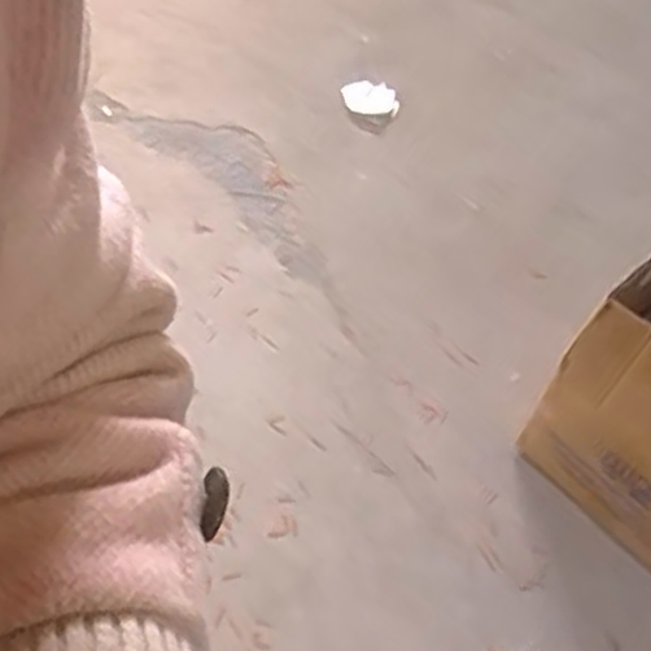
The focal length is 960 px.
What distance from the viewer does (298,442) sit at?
3.962 feet

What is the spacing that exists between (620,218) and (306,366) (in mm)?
585

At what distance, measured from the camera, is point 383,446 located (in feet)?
3.993

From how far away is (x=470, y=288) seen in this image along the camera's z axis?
4.566 ft

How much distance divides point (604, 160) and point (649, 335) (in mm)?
662

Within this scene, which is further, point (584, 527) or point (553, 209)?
point (553, 209)

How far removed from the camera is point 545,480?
120.7cm

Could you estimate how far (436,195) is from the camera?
147.6 cm

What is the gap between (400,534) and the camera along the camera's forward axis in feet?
3.791

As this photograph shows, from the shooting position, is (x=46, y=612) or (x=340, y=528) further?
(x=340, y=528)

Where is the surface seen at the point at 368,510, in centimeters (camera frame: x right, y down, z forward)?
(5.1, 22.1, 117.0)

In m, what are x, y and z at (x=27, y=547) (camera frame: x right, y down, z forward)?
(-0.089, 0.066, 0.286)

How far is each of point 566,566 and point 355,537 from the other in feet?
0.799

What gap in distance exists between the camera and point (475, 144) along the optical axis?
1.580 meters

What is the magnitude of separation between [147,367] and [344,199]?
3.668 ft

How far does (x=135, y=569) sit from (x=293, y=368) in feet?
3.184

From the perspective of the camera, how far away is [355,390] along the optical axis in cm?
125.5

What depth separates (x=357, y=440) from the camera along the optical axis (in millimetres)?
1218

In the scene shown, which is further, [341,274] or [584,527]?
[341,274]

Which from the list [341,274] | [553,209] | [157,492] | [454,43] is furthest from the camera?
[454,43]

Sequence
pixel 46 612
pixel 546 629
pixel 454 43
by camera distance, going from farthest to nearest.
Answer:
1. pixel 454 43
2. pixel 546 629
3. pixel 46 612

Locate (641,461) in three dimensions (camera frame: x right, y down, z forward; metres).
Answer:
(0.339, 0.144, 1.057)
